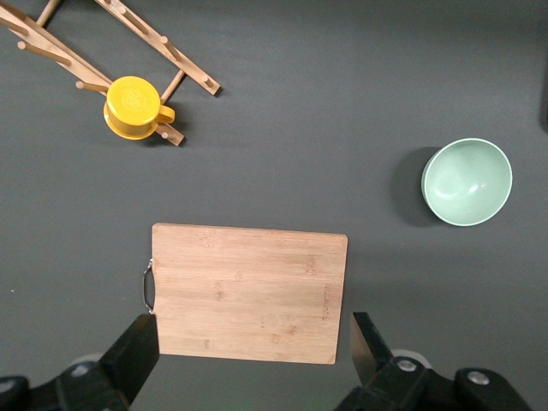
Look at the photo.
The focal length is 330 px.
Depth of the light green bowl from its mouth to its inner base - 0.048 m
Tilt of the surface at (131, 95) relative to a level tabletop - 27°
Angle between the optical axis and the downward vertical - 8°
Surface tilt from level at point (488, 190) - 58°
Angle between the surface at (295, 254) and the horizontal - 1°
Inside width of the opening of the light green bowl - 0.122 m
